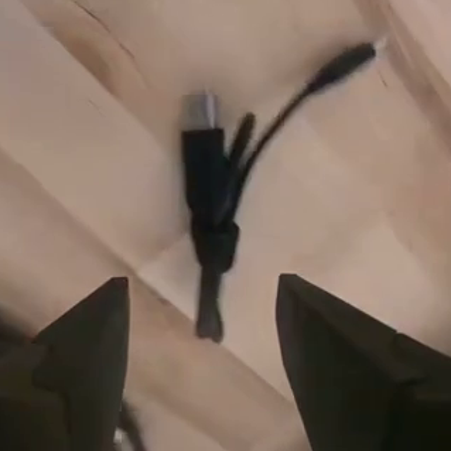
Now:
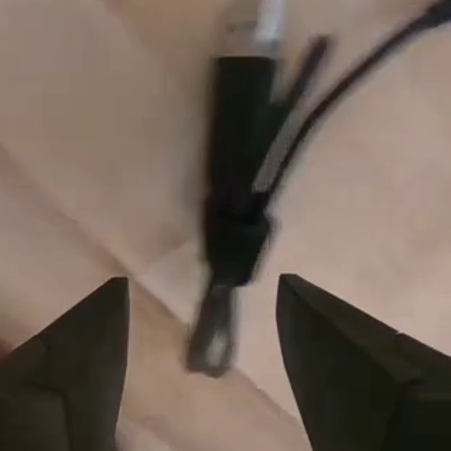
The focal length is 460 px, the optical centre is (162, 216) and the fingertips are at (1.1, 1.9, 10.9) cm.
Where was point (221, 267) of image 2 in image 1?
[208, 263]
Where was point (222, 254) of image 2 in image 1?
[208, 254]
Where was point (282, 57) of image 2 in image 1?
[222, 126]
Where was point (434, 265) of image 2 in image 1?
[350, 248]
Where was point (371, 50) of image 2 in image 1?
[278, 114]
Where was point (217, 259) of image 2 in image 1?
[204, 258]
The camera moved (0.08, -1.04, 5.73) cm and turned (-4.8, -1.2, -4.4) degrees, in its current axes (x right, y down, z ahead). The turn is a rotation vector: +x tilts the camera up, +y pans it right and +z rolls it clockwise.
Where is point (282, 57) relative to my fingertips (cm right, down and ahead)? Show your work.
Same point in image 1: (222, 126)
Lens distortion: small
With the camera's turn undone = (222, 126) rotated by (4.8, 1.2, 4.4) degrees = (242, 90)
Parallax in x = 242 - 282 = -40 px
Pixels from centre = 242 - 162 = 80 px
Depth = (focal length * move right - pixels from centre * move ahead) / parallax = (460 * 0.08 - 80 * 5.73) / (-40) = (36.8 - 458.4) / (-40) = -421.6 / (-40) = 10.5 cm
Right of the camera = (x - centre x) * depth / focal length = (282 - 162) * 10.5 / 460 = 2.7 cm
Down from the camera = (y - centre y) * depth / focal length = (57 - 216) * 10.5 / 460 = -3.6 cm
Offset = (right, down, depth) - fingertips = (2.7, -3.6, 10.5) - (1.1, 1.9, 10.9) = (1.6, -5.5, -0.4) cm
Between the fingers? no
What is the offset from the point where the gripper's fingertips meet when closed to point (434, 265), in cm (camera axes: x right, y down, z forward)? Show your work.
Same point in image 1: (350, 248)
Lens distortion: small
With the camera's turn undone = (350, 248) rotated by (4.8, 1.2, 4.4) degrees = (359, 224)
Parallax in x = 359 - 434 = -75 px
Pixels from centre = 359 - 162 = 197 px
Depth = (focal length * move right - pixels from centre * move ahead) / parallax = (460 * 0.08 - 197 * 5.73) / (-75) = (36.8 - 1128.81) / (-75) = -1092.01 / (-75) = 14.6 cm
Right of the camera = (x - centre x) * depth / focal length = (434 - 162) * 14.6 / 460 = 8.6 cm
Down from the camera = (y - centre y) * depth / focal length = (265 - 216) * 14.6 / 460 = 1.6 cm
Offset = (right, down, depth) - fingertips = (8.6, 1.6, 14.6) - (1.1, 1.9, 10.9) = (7.5, -0.3, 3.7) cm
Between the fingers? no
